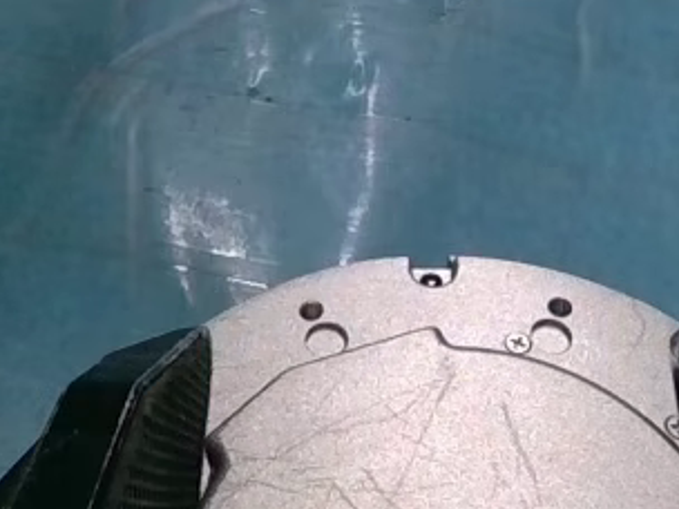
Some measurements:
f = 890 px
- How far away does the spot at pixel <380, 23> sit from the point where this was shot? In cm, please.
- Approx. 20 centimetres.
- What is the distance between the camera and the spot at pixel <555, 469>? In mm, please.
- Approx. 87 millimetres.
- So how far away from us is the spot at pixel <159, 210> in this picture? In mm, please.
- Approx. 162 millimetres.
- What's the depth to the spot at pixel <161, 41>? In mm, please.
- Approx. 187 millimetres.
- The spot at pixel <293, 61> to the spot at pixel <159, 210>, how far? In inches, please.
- Approx. 2 inches.
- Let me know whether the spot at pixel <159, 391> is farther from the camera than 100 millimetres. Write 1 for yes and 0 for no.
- 0
